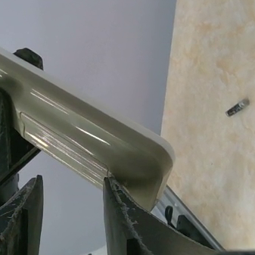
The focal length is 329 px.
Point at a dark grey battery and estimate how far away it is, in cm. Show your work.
Pixel: (235, 108)
Opposite edges: (226, 114), (249, 100)
Apparent size = √((249 - 226)² + (114 - 100)²) = 27 px
Real size ≈ 3.7 cm
Depth = focal length × real size / apparent size = 329 × 3.7 / 27 = 45.1 cm
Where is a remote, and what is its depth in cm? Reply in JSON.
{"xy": [64, 123], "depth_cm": 15.6}
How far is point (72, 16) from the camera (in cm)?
69.1
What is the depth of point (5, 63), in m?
0.168
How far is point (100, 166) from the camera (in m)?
0.155
